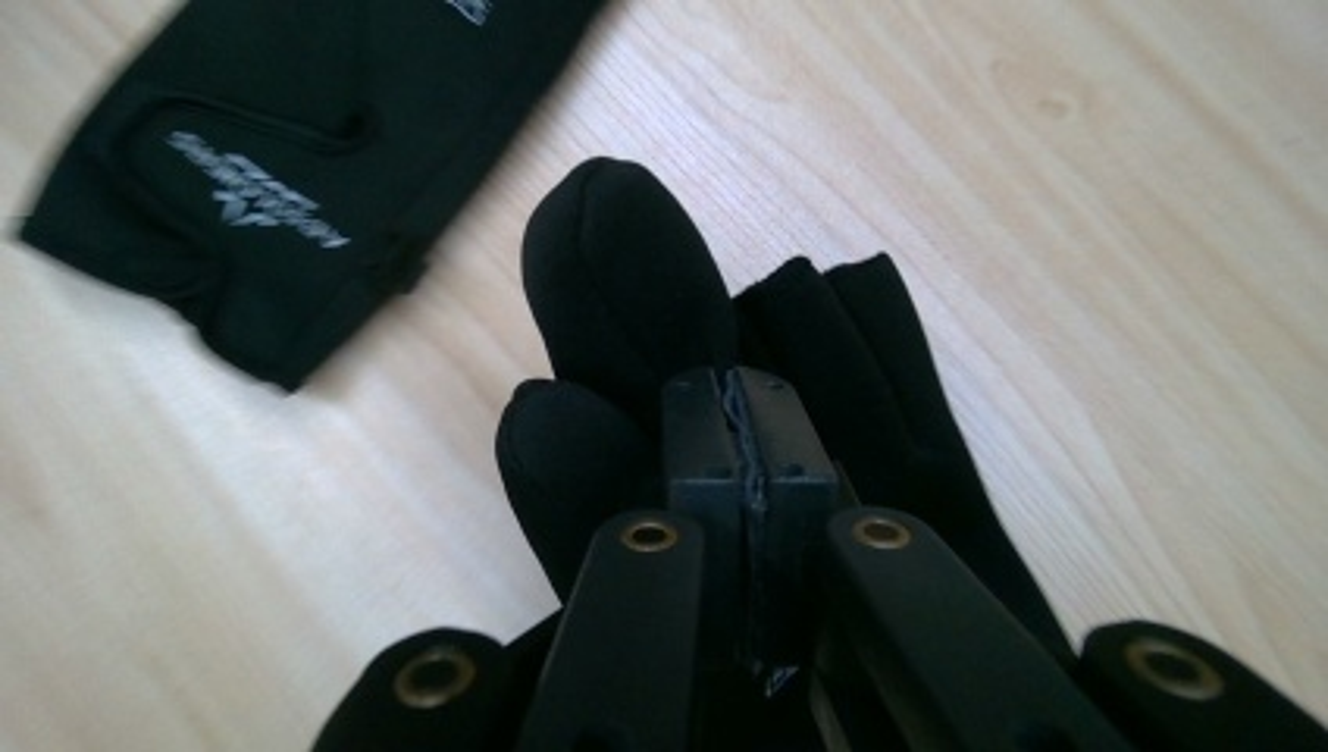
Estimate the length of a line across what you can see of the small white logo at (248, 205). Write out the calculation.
Real span: about 1.6 cm
Opposite edges: (236, 225), (268, 175)
Apparent span = sqrt((268 - 236)^2 + (225 - 175)^2) = 59 px
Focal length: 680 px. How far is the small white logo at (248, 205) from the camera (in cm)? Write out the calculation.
Distance from the camera = focal length * real span / apparent span = 680 * 1.6 / 59 = 18.4 cm
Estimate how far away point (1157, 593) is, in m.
0.196
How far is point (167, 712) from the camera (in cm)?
17.4
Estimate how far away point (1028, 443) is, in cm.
19.9
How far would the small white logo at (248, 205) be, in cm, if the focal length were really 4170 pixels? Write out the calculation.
Distance from the camera = focal length * real span / apparent span = 4170 * 1.6 / 59 = 113.1 cm
